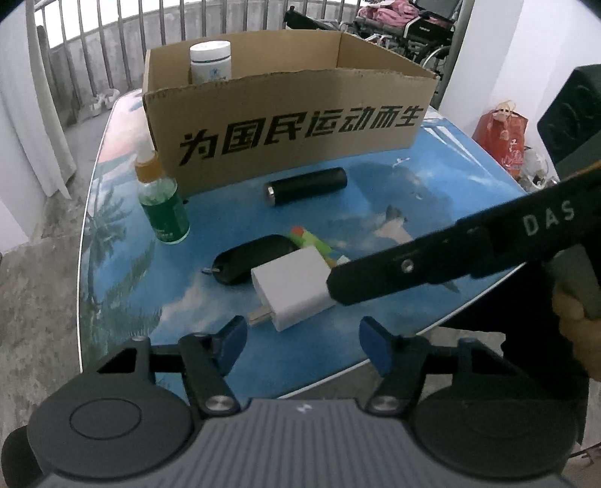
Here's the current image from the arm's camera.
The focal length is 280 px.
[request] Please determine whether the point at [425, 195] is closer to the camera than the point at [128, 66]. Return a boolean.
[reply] True
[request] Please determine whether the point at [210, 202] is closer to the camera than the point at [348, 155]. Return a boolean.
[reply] True
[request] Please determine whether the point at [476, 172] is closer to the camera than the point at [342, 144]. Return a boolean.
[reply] False
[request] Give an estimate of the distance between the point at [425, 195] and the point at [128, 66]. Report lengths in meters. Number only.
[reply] 2.346
